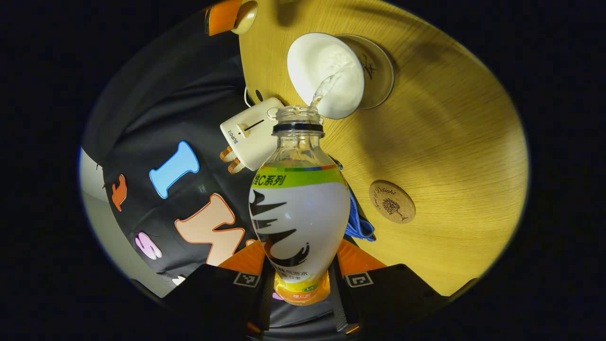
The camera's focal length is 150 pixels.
Query: Pick the nearer of the coaster @ (392, 201) and the bottle @ (299, 213). Use a full sentence.
Result: The coaster @ (392, 201) and the bottle @ (299, 213) differ in depth, and the closer of them is the bottle.
Query: Less than 77 cm between the lens and the spot at (196, 189)? Reply YES or NO.
Result: YES
Query: Estimate how far from the lens the spot at (203, 240) is. Report lengths in cm. No need to be exact. Use a full sentence.
Result: Measured from the camera, the spot at (203, 240) is 50 cm away.
Query: depth of the spot at (325, 223)
Report lengths in cm. No need to be exact. Use a full sentence.
Result: The z-distance from the camera to the spot at (325, 223) is 8 cm.
